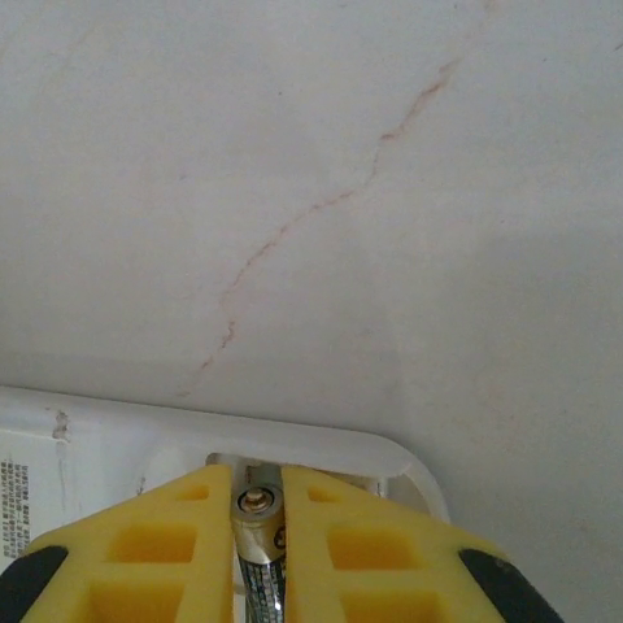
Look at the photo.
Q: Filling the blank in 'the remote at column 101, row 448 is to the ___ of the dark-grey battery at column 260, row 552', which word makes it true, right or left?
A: left
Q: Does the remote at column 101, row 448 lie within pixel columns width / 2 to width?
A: no
